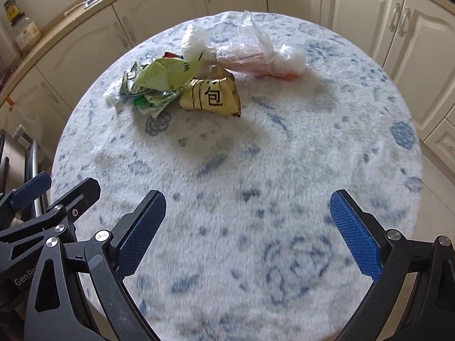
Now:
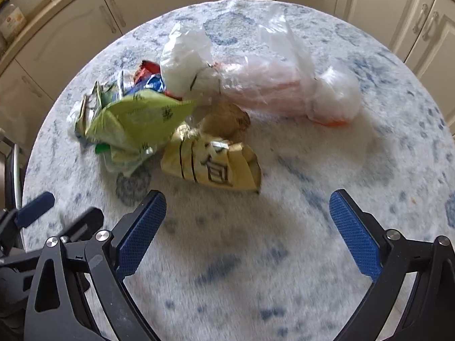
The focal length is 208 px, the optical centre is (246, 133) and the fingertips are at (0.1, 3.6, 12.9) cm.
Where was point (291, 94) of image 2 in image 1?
[257, 59]
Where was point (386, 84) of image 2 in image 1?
[333, 56]
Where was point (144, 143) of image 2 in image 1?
[172, 85]
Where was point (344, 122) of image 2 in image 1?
[294, 75]
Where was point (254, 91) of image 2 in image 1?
[235, 58]
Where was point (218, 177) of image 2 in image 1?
[214, 100]
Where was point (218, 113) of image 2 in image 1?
[215, 72]
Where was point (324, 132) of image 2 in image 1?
[282, 83]
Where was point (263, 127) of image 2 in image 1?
[243, 83]
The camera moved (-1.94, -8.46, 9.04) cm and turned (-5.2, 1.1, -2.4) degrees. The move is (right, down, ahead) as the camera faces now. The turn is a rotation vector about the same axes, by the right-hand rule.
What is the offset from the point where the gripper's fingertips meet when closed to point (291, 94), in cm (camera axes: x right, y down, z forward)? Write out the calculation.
In image 1: (257, 59)
Lens distortion: too large to triangulate
Depth by eye ≈ 15.0 cm
Right of the camera ≈ 3.4 cm
Down from the camera ≈ -2.8 cm
From the fingertips = (right, down, depth) - fingertips = (3.4, -2.8, 15.0) - (0.1, 3.6, 12.9) = (3.3, -6.4, 2.1) cm
Would the fingertips close on that exact spot? no
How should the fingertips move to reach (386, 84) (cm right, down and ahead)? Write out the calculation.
In image 1: (333, 56)
Lens distortion: too large to triangulate
Depth by eye ≈ 18.5 cm
Right of the camera ≈ 15.3 cm
Down from the camera ≈ -5.4 cm
From the fingertips = (right, down, depth) - fingertips = (15.3, -5.4, 18.5) - (0.1, 3.6, 12.9) = (15.2, -9.0, 5.6) cm
Would the fingertips close on that exact spot? no
